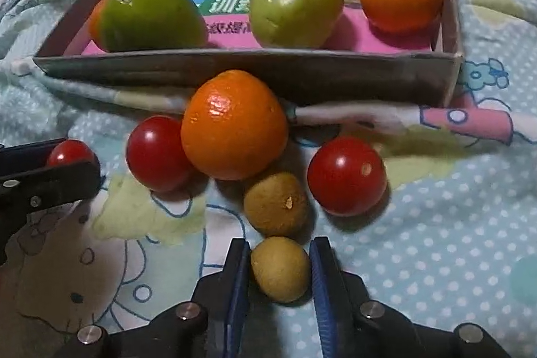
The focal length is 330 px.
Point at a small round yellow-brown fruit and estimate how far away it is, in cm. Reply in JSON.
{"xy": [280, 269], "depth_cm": 10.3}
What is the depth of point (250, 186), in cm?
11.8
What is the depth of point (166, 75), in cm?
13.4
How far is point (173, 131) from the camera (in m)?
0.13
